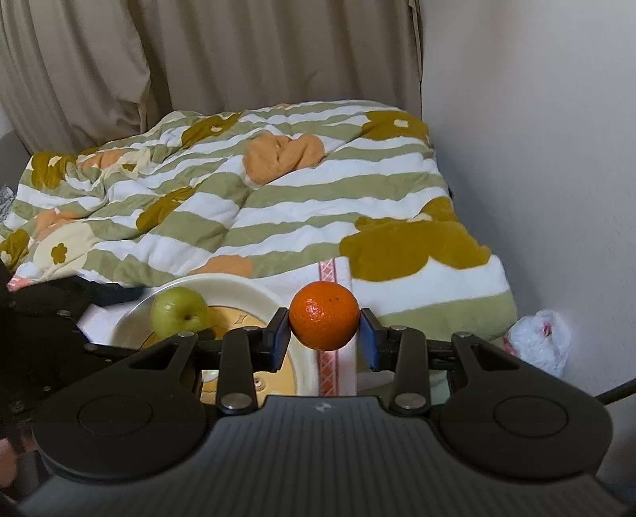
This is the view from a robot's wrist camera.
To put the bowl @ (222,289) where the orange @ (323,311) is, should it go right or left in the photo?
=> right
Someone wants to drag the green apple to the orange @ (323,311). Do they drag it right or left in the picture?
=> right
The green apple is fixed in place. Closer to the camera or farther from it: which way does the orange @ (323,311) have to go to reach it?
=> farther
Quick check: is the orange @ (323,311) too wide for fingers that open to 7 cm? Return a boolean.
=> false
Does sliding the bowl @ (222,289) across to the orange @ (323,311) bring it closer to the camera or take it farther from the camera?
=> closer
